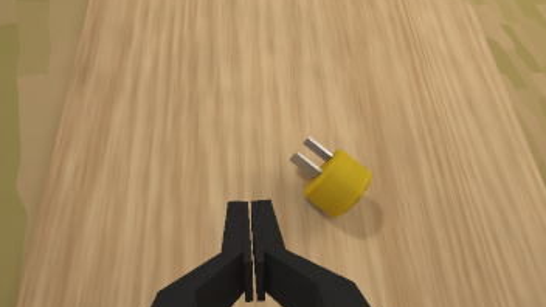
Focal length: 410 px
In the left-right direction, the plug is displaced from the claw by 1.7 inches right.
The point at (321, 20) is positioned to the gripper's right.
From the viewpoint of this photo, the plug is 8.0 inches away.
